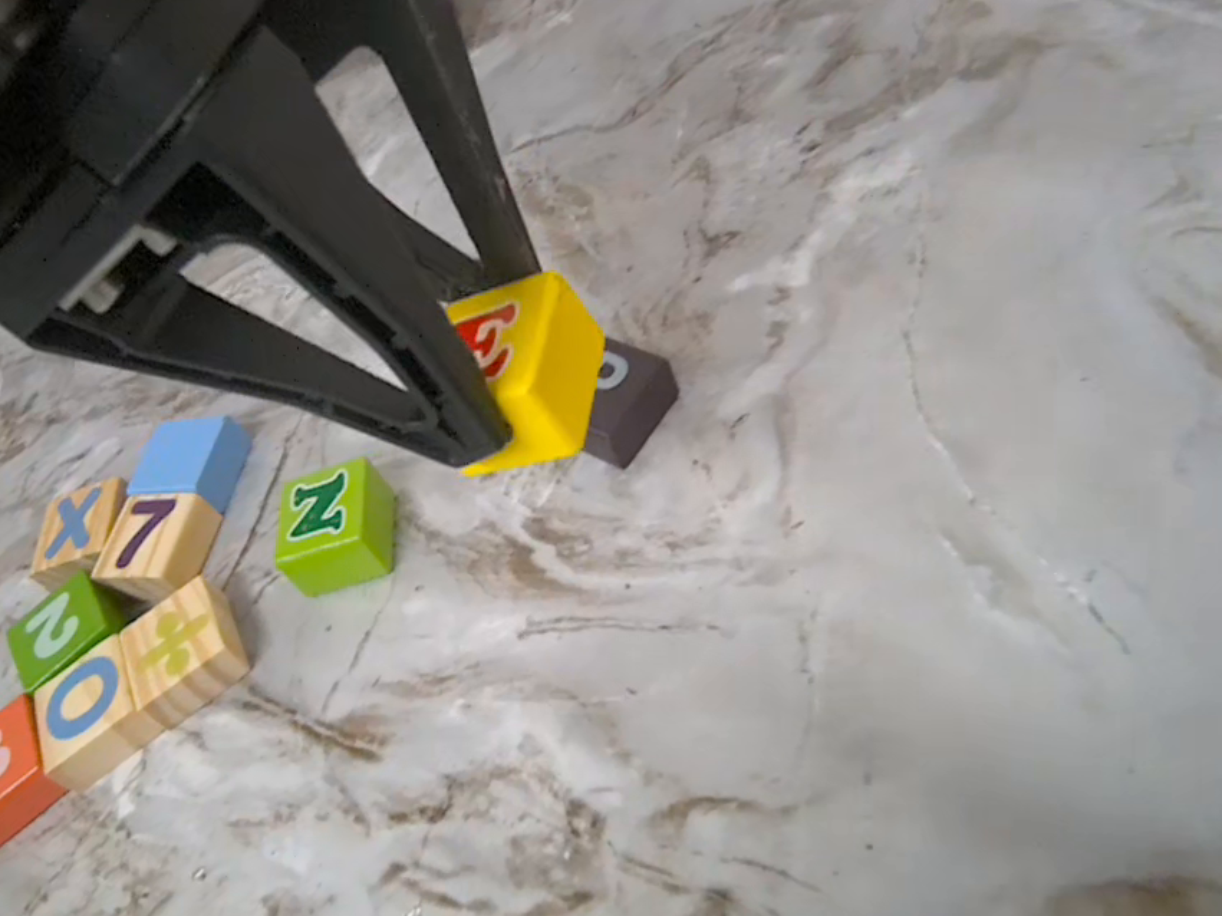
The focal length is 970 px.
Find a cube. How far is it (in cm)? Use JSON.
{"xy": [75, 620], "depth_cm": 29.3}
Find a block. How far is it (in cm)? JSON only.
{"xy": [526, 328], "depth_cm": 18.1}
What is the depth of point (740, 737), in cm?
22.0
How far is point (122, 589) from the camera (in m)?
0.305
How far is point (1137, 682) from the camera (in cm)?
19.8
